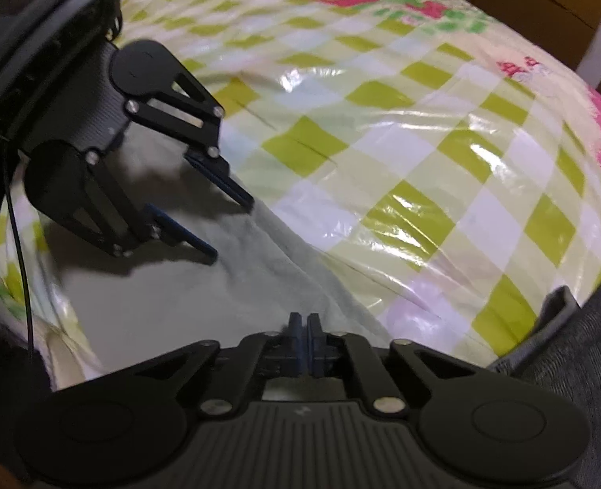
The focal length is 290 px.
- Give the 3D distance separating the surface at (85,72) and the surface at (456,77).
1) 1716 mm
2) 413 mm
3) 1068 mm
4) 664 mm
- 2
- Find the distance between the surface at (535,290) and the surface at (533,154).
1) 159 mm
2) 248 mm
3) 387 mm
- 1
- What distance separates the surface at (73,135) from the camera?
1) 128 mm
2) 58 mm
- 1
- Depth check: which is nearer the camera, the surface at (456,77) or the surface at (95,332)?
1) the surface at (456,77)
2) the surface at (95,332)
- 2
